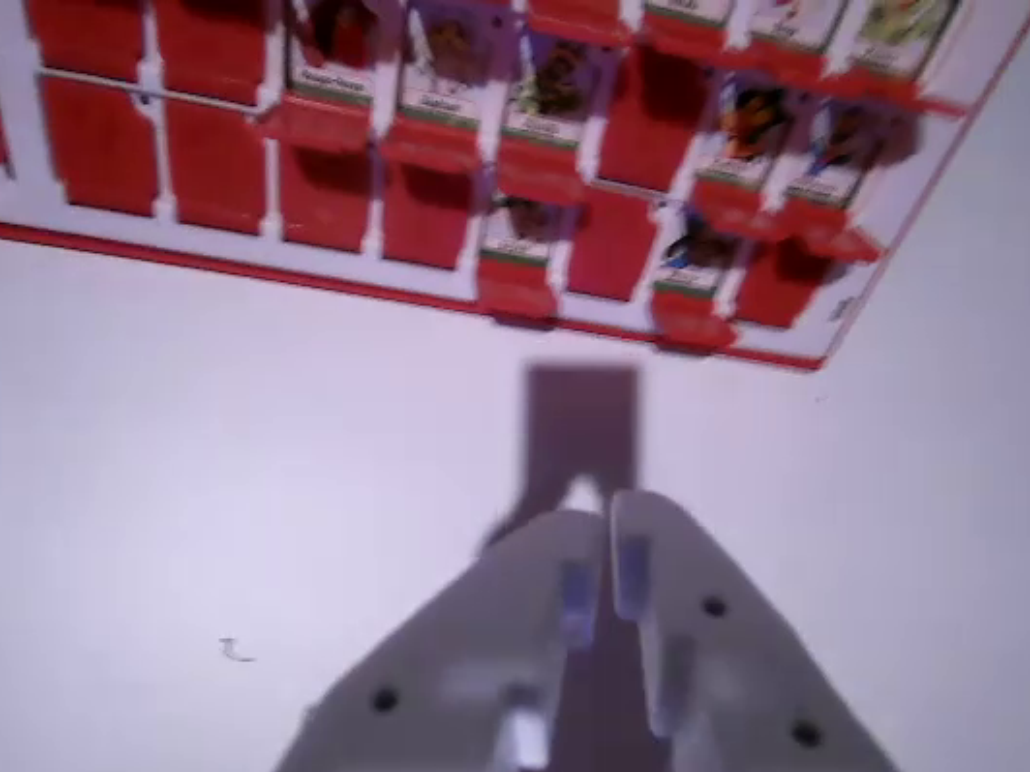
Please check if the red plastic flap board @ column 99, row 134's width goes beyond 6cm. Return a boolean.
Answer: False
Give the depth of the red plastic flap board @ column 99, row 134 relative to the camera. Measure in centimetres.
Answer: Approximately 20.0cm
